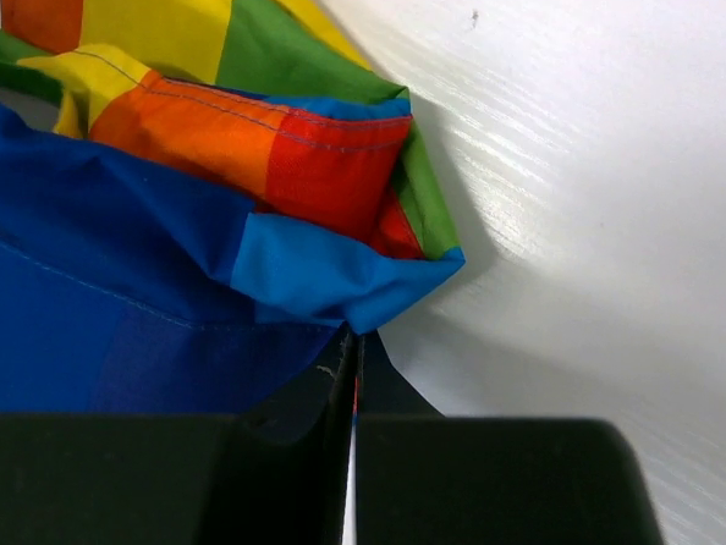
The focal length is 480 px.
What depth would a depth sensor at the camera report for the spot at (130, 62) in m? Answer in JSON. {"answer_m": 0.159}
how far away is the spot at (368, 94) from the spot at (152, 392)
Report lengths in m. Answer in JSON. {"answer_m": 0.113}
Depth check: which is nearer the camera, the spot at (237, 191) or the spot at (551, 427)? Answer in JSON. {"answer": "spot at (551, 427)"}
Using depth, how far is the spot at (103, 235) from the spot at (551, 427) in m? Answer in JSON. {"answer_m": 0.142}
Tell me how far into the scene the spot at (152, 392) sits, measured from the camera. Report lengths in m. Answer in JSON. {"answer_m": 0.148}
how far between the spot at (546, 320) and the spot at (130, 62)
Report lengths in m. Answer in JSON. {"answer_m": 0.160}
